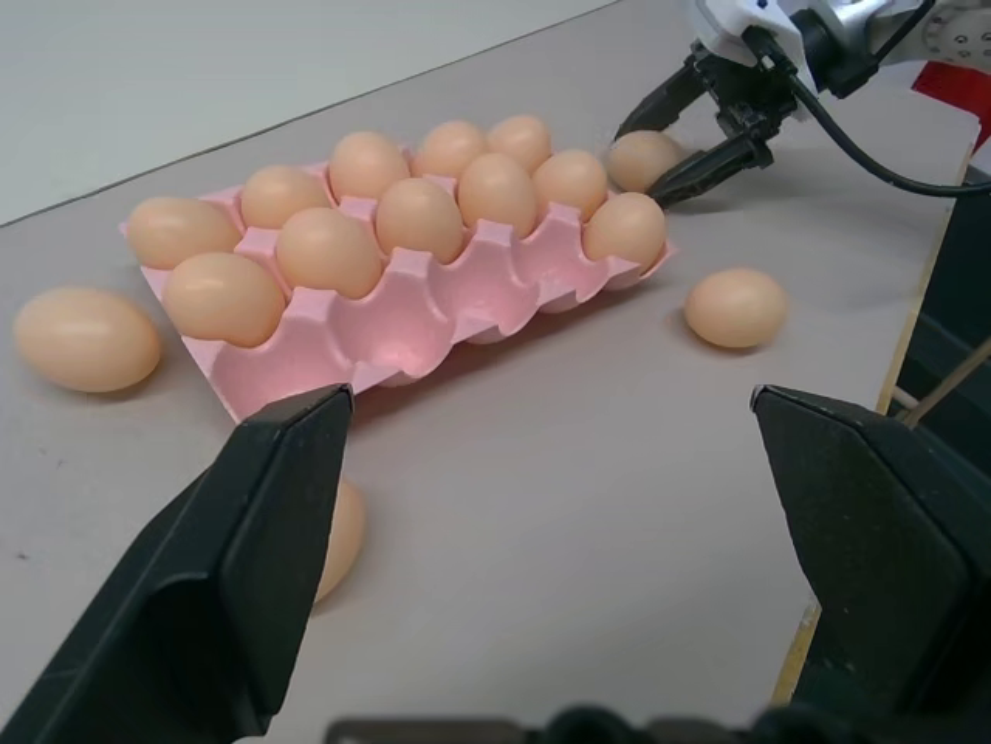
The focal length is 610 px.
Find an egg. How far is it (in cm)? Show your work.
Location: (87, 340)
Edges: (86, 289), (86, 391)
Size in the image = 391 - 289 = 102 px
Physical size ≈ 3.7 cm
Depth = focal length × physical size / size in the image = 610 × 3.7 / 102 = 22.1 cm
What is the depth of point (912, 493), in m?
0.066
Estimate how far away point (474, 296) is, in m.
0.259
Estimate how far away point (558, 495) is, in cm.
22.6
